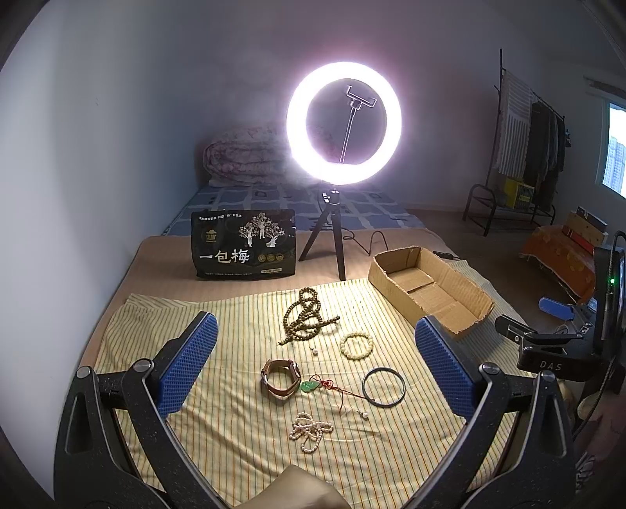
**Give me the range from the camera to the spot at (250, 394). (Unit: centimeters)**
29.2 cm

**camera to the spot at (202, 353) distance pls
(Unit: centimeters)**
9.1 cm

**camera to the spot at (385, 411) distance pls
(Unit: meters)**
0.277 m

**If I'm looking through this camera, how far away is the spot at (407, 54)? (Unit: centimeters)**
135.1 cm

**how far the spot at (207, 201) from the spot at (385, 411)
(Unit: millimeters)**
1032 mm

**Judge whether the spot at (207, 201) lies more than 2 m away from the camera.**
no

